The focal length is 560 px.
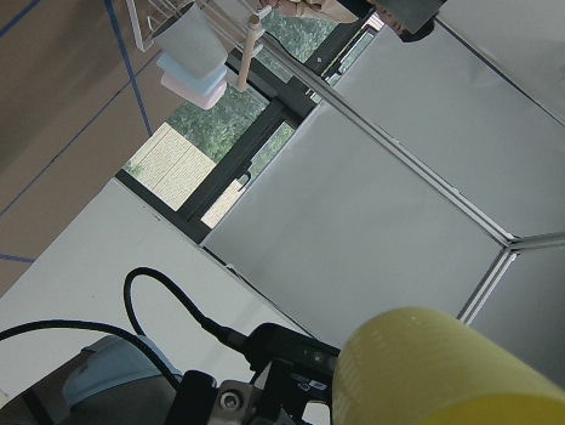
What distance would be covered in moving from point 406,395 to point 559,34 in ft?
9.269

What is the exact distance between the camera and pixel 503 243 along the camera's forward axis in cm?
147.7

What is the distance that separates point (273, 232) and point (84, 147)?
5.639 ft

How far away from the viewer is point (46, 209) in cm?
112.3

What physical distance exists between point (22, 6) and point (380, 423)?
595 millimetres

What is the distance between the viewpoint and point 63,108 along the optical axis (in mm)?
857

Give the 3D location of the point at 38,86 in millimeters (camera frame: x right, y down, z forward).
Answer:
(-318, -164, 740)

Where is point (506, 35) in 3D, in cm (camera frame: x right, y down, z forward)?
(113.2, -89.3, 278.1)

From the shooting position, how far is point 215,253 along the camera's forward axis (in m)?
2.686

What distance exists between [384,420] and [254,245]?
8.405 feet

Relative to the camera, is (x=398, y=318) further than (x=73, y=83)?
No

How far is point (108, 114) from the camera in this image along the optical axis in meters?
1.036

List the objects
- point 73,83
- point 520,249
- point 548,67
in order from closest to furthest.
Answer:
point 73,83, point 520,249, point 548,67

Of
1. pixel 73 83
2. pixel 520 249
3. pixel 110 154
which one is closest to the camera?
pixel 73 83

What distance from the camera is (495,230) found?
1.479 meters

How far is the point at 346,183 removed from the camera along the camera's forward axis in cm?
280.6

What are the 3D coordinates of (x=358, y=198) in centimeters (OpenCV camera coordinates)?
(37.9, -7.0, 280.6)

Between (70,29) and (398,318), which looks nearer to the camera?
(398,318)

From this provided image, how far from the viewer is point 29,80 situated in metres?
0.710

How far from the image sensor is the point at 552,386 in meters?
0.161

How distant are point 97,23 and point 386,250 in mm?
2221

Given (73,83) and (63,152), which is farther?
(63,152)

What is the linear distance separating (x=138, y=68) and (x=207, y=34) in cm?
30.8
